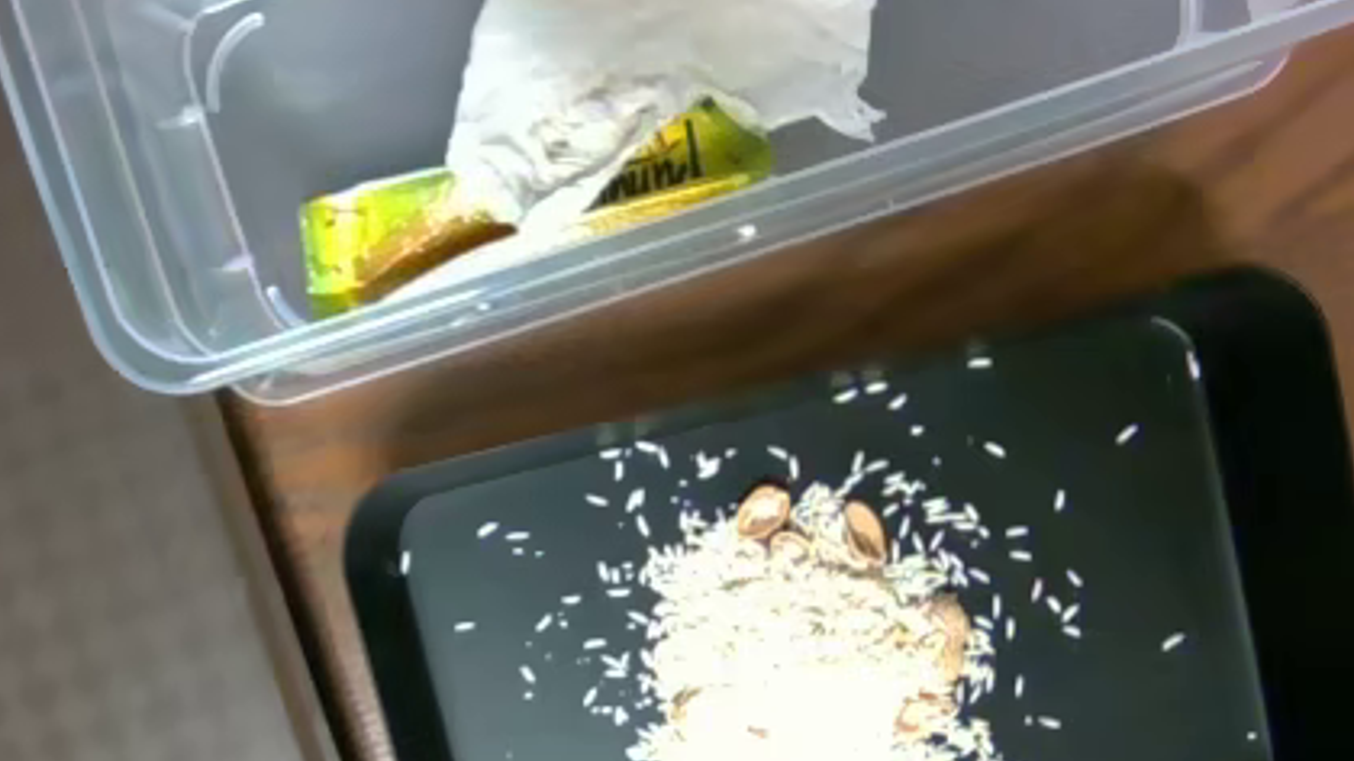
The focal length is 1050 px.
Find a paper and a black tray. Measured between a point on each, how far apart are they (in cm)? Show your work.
Paper: pixel (620, 40), depth ≈ 28.4 cm
Black tray: pixel (1236, 727), depth ≈ 32.6 cm
Offset across the image ≈ 27.8 cm
Depth offset = 32.6 − 28.4 = 4.2 cm
Distance = √(offset across the image² + depth offset²) = √(27.8² + 4.2²) = 28.1 cm
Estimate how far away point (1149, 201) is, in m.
0.313
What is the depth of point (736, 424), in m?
0.318
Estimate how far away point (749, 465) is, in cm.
31.9
